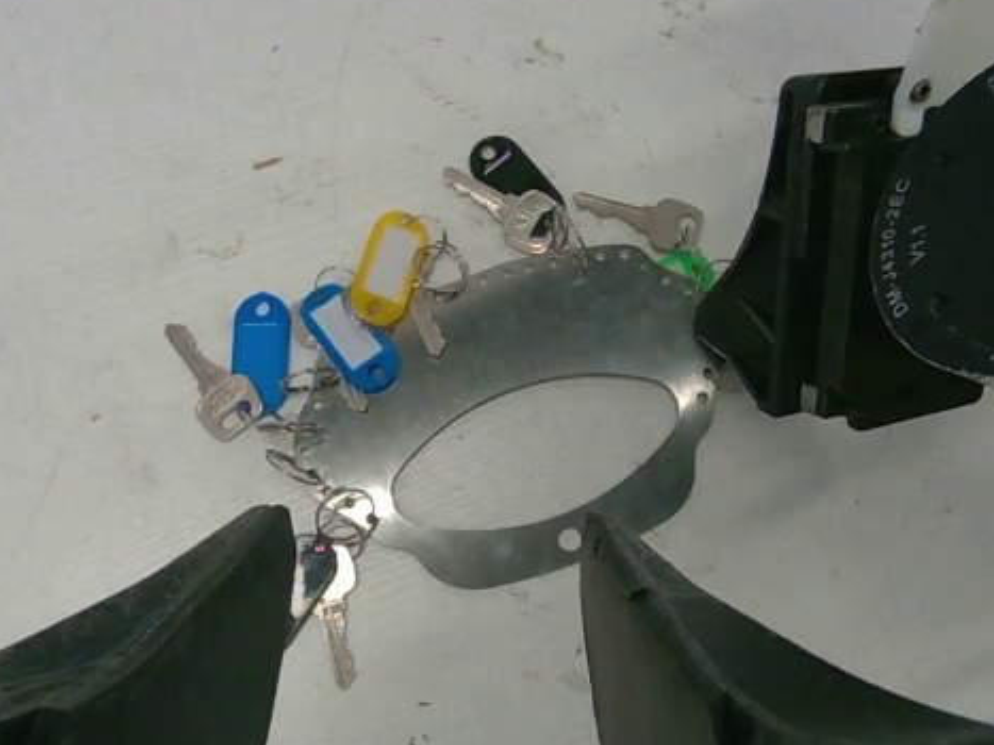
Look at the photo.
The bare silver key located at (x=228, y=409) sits 8.9 inches from the gripper's fingertips.
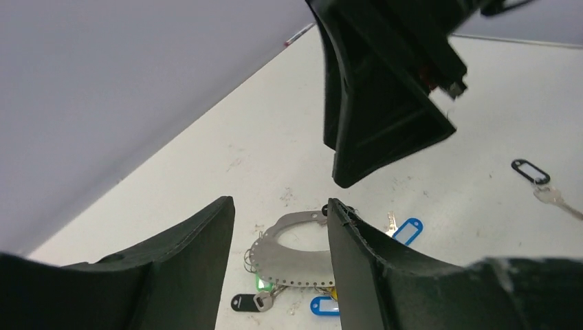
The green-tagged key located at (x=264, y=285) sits 11.2 inches from the gripper's fingertips.
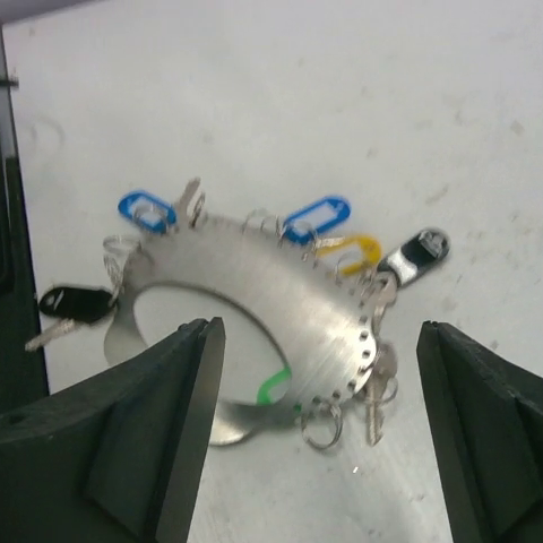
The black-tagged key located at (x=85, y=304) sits 7.8 inches from the gripper's fingertips.
